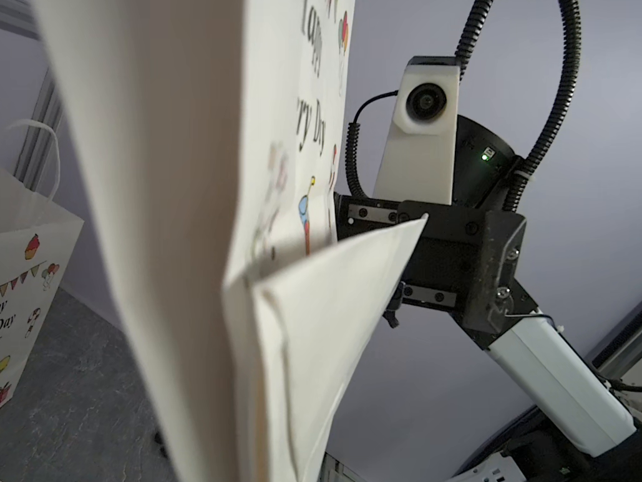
What is the distance between the camera and point (446, 100), in inches? No need to be exact. Say it as you would aloud.
ten inches

I'd like the distance from the camera to point (411, 149). Answer in inches. No need to be exact. Say it as you would aloud.
ten inches

Report the depth value at point (581, 155). Answer in inches. No need to be exact. Say it as you would aloud.
twenty-seven inches

Find the depth of point (57, 429). Answer in inches. No need to be exact. Say it as you would aloud.
nineteen inches

So is point (24, 237) further from the camera than 7 inches, would you say?
yes

Please report the distance between the lens and point (40, 377). Answer in inches. No need to be exact. Say it as you would aloud.
twenty-one inches

Estimate how far from the lens point (5, 458) is. Answer in inches. No need to be exact. Say it as you would aloud.
seventeen inches

